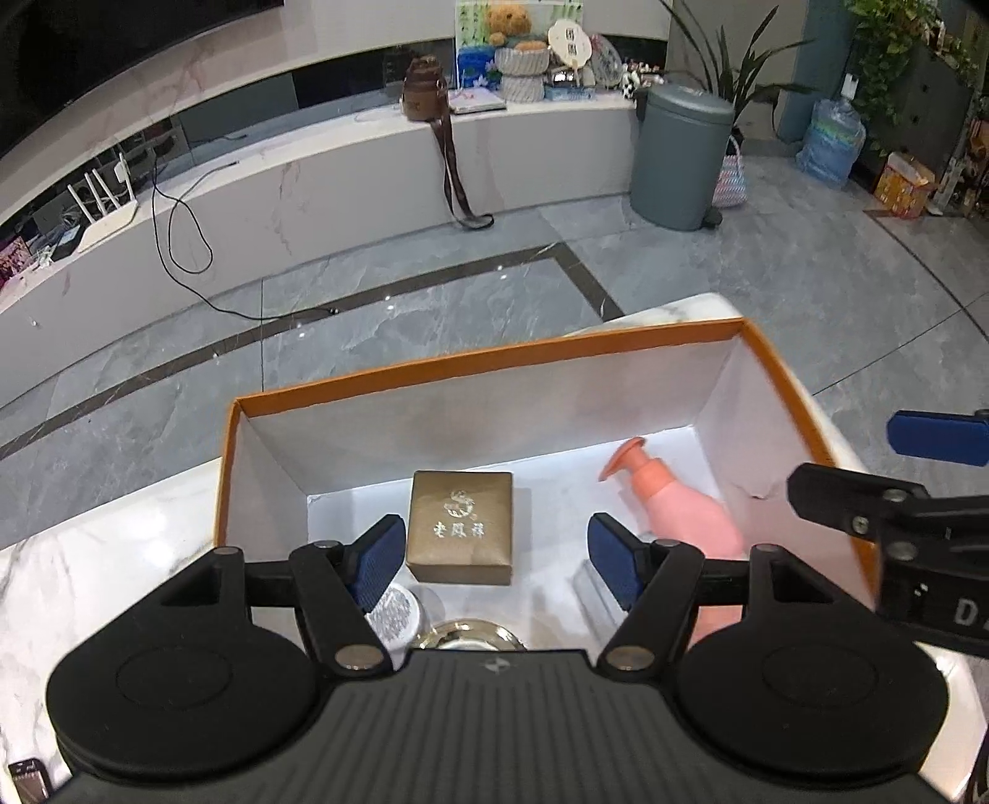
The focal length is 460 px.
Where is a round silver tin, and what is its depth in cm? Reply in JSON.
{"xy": [395, 615], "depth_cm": 22.3}
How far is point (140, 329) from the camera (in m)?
1.011
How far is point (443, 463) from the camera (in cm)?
30.1
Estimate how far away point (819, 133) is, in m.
1.426
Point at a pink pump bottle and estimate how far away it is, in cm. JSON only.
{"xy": [680, 504], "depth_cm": 24.9}
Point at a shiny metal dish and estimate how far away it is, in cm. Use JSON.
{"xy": [472, 637], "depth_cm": 22.3}
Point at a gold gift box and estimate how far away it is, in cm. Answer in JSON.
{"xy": [460, 526], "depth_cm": 24.2}
